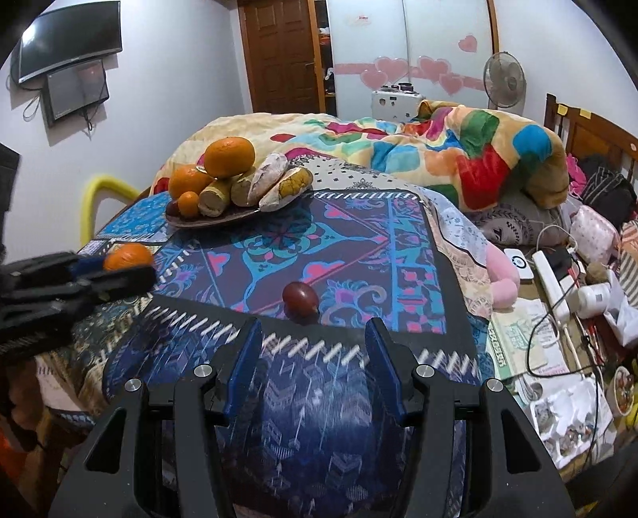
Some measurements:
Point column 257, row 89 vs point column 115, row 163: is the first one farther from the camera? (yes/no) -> yes
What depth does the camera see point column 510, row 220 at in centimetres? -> around 43.2 cm
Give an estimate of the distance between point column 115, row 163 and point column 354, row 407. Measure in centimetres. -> around 161.4 cm
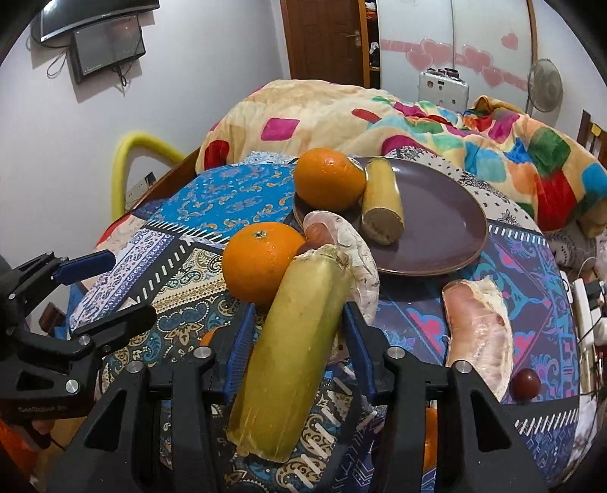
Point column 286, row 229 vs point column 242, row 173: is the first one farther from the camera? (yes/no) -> no
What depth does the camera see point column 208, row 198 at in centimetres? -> around 28.6 cm
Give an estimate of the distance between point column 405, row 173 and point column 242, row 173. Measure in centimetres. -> around 21.8 cm
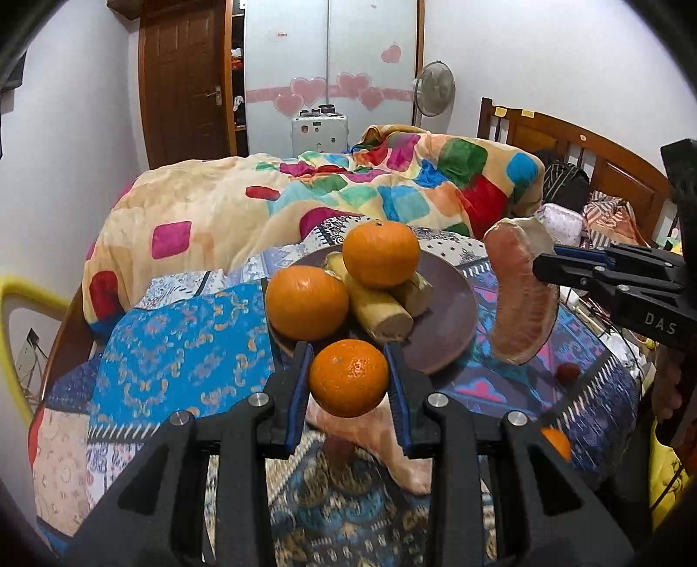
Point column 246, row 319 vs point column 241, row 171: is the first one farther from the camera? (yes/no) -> no
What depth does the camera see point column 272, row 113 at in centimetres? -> around 161.6 cm
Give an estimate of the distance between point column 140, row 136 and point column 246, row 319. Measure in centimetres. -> around 271.8 cm
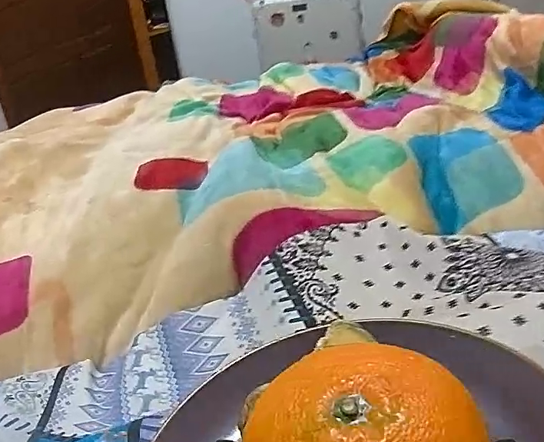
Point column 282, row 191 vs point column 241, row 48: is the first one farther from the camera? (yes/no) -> no
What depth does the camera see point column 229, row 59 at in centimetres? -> around 188.1 cm
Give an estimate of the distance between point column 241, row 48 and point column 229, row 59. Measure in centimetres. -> around 6.8 cm
